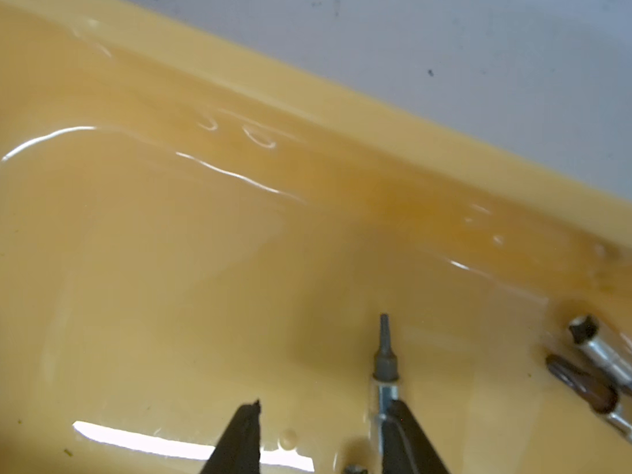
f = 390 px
- What distance separates the shallow yellow plastic storage box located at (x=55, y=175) from the camera?
- 11.0 cm
- What translation, sideways and vertical only, points the jaws at the shallow yellow plastic storage box?
- 7.6 cm left and 4.5 cm up
